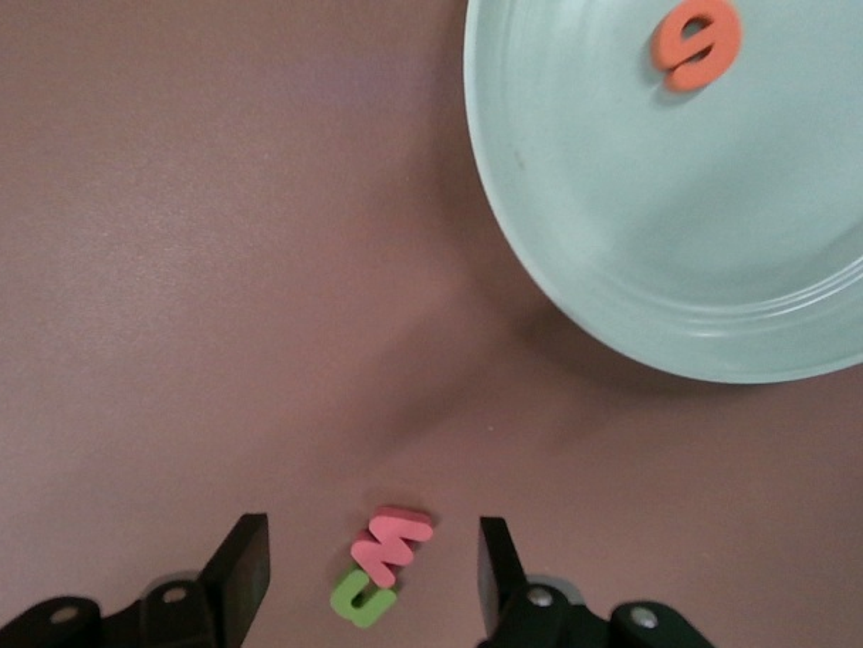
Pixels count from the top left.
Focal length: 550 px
The gripper needs to line up with the plate at pixel (687, 223); what side-to-side move does that take?
A: left by 10.7 centimetres B: right by 10.7 centimetres
B
Find the distance between the plate at pixel (687, 223) and the camera.
A: 9.6 centimetres B: 19.1 centimetres
B
